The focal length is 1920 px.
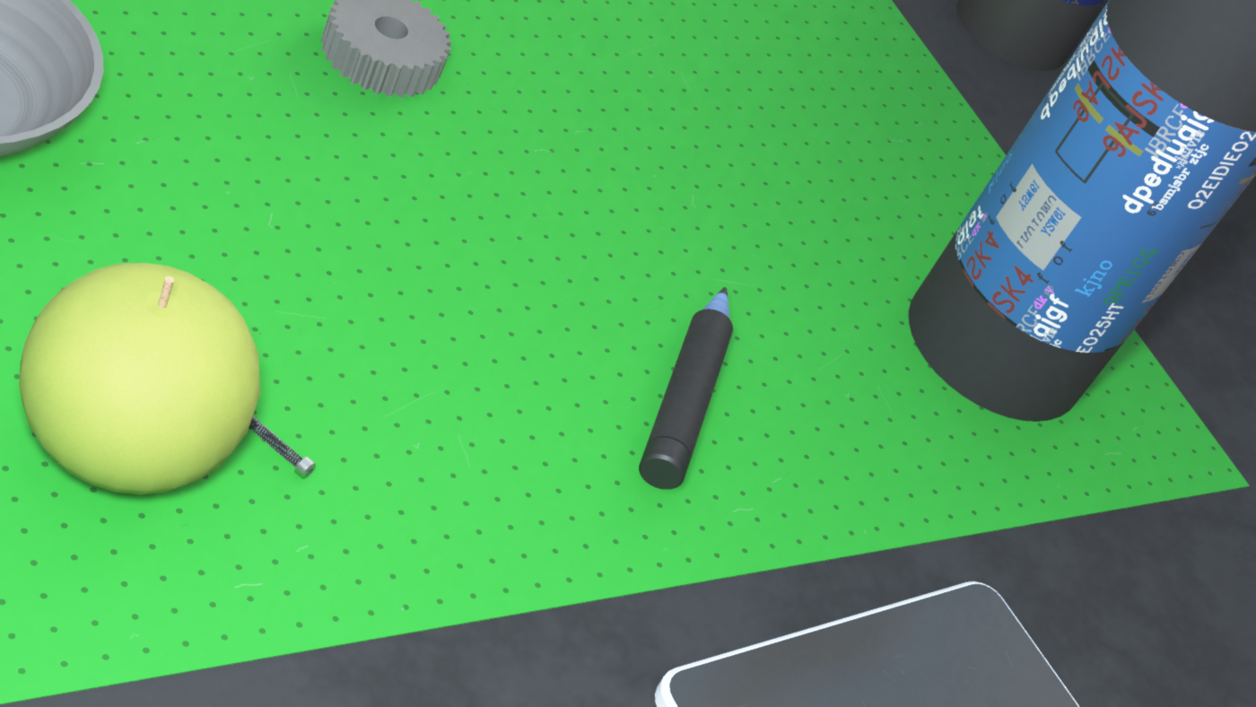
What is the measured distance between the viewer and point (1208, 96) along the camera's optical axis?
24.70 inches

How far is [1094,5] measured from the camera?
0.90 metres

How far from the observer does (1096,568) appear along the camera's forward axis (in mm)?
693

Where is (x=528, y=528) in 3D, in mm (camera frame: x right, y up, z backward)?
(-31, -55, -608)

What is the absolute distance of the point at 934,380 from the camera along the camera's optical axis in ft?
2.40

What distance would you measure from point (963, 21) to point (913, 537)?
34.5cm

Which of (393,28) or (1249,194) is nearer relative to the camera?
(393,28)

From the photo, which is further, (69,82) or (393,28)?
(393,28)

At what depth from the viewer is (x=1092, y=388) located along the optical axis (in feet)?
2.51

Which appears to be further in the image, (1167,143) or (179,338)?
(1167,143)

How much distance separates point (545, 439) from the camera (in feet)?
2.09

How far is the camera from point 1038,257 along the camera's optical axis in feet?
2.25

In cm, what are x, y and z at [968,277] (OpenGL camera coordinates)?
(12.6, 2.8, -71.4)

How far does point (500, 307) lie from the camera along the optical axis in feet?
2.21

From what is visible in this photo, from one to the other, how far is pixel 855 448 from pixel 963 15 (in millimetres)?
317

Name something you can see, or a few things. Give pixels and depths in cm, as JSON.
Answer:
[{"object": "gear", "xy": [386, 45], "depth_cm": 72.6}, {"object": "marker", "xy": [687, 396], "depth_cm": 65.3}]

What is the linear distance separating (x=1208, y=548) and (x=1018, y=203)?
153mm

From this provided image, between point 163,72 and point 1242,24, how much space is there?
37.1 centimetres
